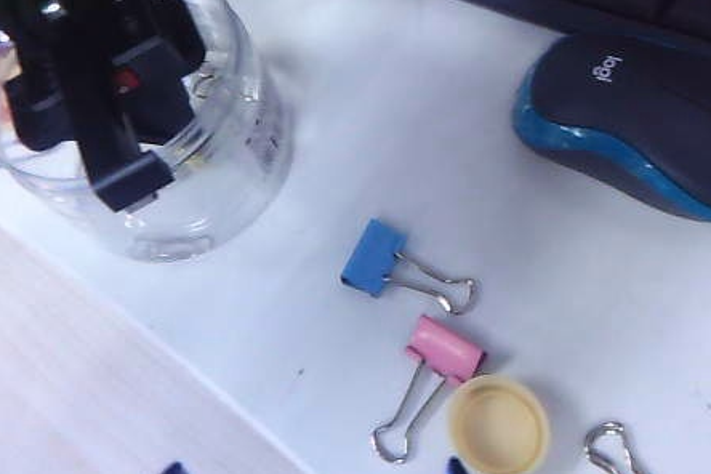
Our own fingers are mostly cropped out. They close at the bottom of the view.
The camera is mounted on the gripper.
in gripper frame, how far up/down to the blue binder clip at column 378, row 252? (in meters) Down 0.08 metres
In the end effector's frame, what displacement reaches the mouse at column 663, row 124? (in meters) Right 0.10 metres, down 0.03 metres, forward 0.16 metres
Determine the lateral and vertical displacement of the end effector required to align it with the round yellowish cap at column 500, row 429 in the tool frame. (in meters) Right 0.04 metres, down 0.11 metres
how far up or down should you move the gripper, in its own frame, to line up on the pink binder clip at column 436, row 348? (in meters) Down 0.10 metres
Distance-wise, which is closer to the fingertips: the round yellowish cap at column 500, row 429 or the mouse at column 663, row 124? The round yellowish cap
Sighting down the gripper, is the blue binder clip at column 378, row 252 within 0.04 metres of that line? Nope
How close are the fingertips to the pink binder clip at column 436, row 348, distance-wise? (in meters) Roughly 0.16 metres
